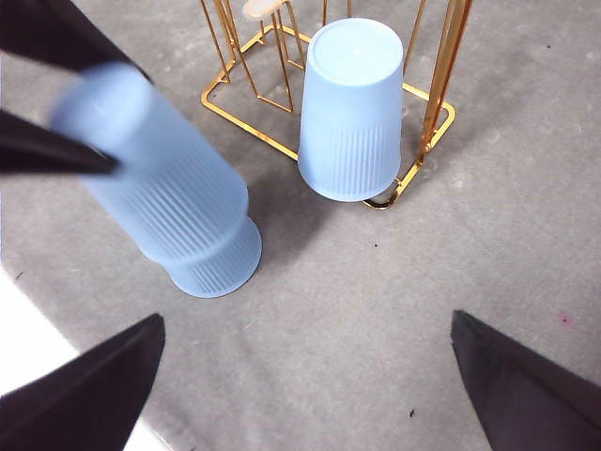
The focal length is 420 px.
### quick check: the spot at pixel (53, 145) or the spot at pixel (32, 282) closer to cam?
the spot at pixel (53, 145)

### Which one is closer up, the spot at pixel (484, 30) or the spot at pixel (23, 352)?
the spot at pixel (23, 352)

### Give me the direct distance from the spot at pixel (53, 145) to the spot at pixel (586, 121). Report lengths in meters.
about 0.417m

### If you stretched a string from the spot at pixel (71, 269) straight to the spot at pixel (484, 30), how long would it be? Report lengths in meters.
about 0.462m

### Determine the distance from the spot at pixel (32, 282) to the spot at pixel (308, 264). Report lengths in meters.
about 0.243m

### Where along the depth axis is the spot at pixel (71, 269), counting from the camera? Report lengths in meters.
about 0.374m

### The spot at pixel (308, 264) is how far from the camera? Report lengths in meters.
about 0.354m

